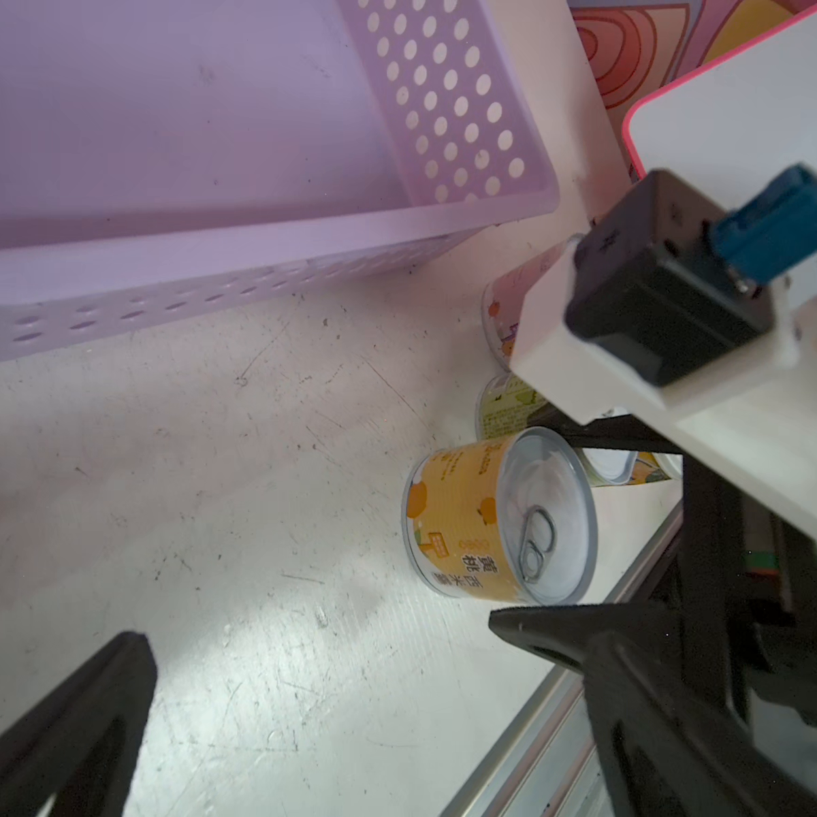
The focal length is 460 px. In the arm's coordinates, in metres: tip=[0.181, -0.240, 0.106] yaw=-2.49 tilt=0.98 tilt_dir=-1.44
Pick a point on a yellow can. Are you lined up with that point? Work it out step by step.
Yellow can: at (498, 512)
Spot straight below the gripper: (212, 621)
Error right in the picture ~ 0.093 m
Error up in the picture ~ 0.038 m
Picture right, in the arm's axes = (cos(yaw), sin(yaw)) = (cos(-2.49), sin(-2.49)) = (-0.795, -0.606)
Picture up, in the arm's axes = (-sin(yaw), cos(yaw)) = (0.606, -0.795)
Move = error right * picture right + error up * picture up = 0.093 * (-0.795, -0.606) + 0.038 * (0.606, -0.795) = (-0.051, -0.087) m
Target = tip + move = (0.181, -0.240) + (-0.051, -0.087) = (0.130, -0.327) m
Length of the move = sqrt((-0.051)**2 + (-0.087)**2) = 0.101 m
Lined up (within 0.02 m)? 0.101 >= 0.02, so no
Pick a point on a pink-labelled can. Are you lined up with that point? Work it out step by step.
Pink-labelled can: at (503, 296)
Spot straight below the gripper: (212, 621)
Error right in the picture ~ 0.163 m
Error up in the picture ~ 0.174 m
Picture right, in the arm's axes = (cos(yaw), sin(yaw)) = (cos(-2.49), sin(-2.49)) = (-0.795, -0.606)
Picture up, in the arm's axes = (-sin(yaw), cos(yaw)) = (0.606, -0.795)
Move = error right * picture right + error up * picture up = 0.163 * (-0.795, -0.606) + 0.174 * (0.606, -0.795) = (-0.024, -0.237) m
Target = tip + move = (0.181, -0.240) + (-0.024, -0.237) = (0.157, -0.477) m
Length of the move = sqrt((-0.024)**2 + (-0.237)**2) = 0.238 m
Lined up (within 0.02 m)? 0.238 >= 0.02, so no
